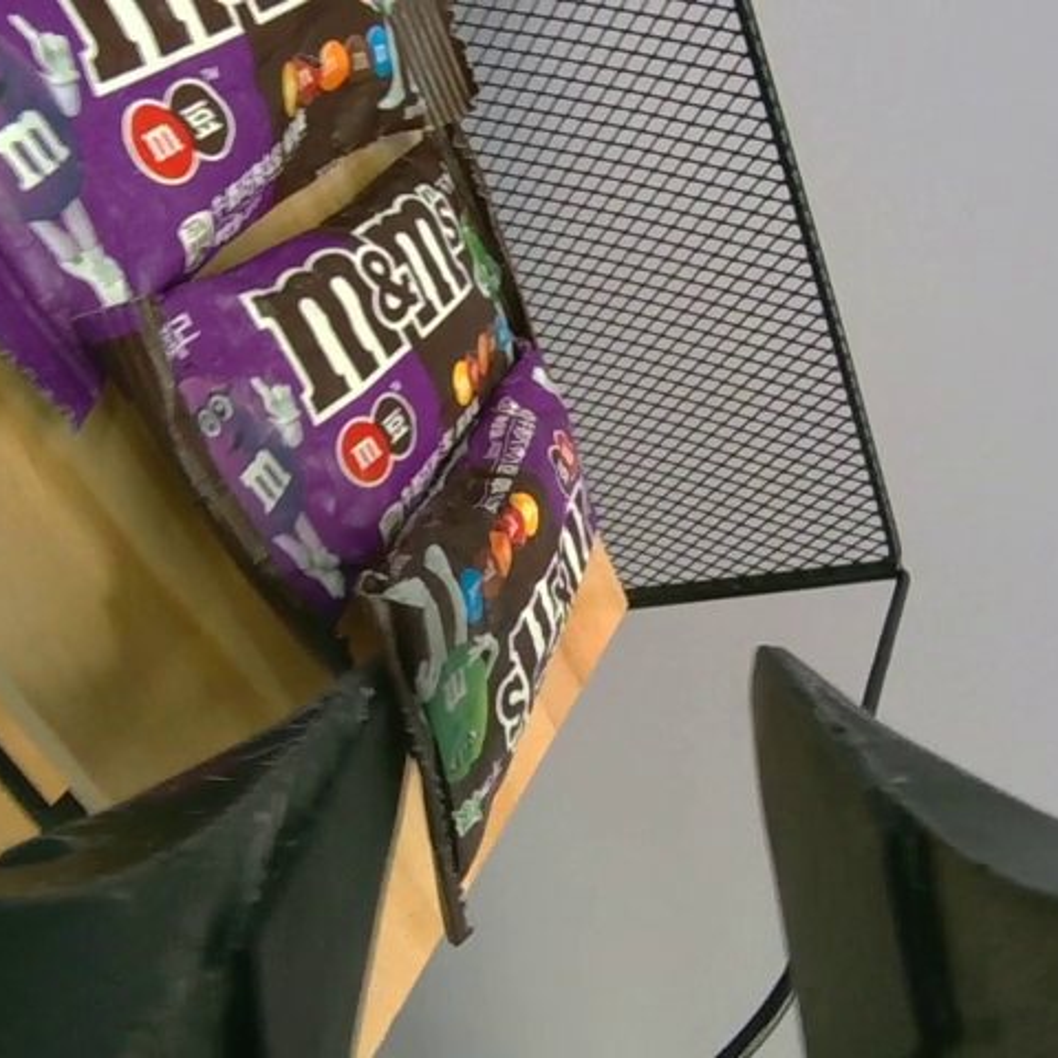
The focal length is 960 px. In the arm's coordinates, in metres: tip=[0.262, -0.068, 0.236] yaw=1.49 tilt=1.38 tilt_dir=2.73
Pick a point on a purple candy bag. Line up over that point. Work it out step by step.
Purple candy bag: pixel (78, 133)
Spot straight below the gripper: (469, 679)
Error right in the picture ≈ -0.073 m
Error up in the picture ≈ 0.062 m
Picture right, in the arm's axes = (cos(yaw), sin(yaw)) = (cos(1.49), sin(1.49)) = (0.081, 0.997)
Picture up, in the arm's axes = (-sin(yaw), cos(yaw)) = (-0.997, 0.081)
Move = error right × picture right + error up × picture up = -0.073 × (0.081, 0.997) + 0.062 × (-0.997, 0.081) = (-0.068, -0.068) m
Target = tip + move = (0.262, -0.068) + (-0.068, -0.068) = (0.194, -0.136) m
Length of the move = √((-0.068)² + (-0.068)²) = 0.096 m
Lined up before moving (within 0.02 m)? 0.096 ≥ 0.02, so no
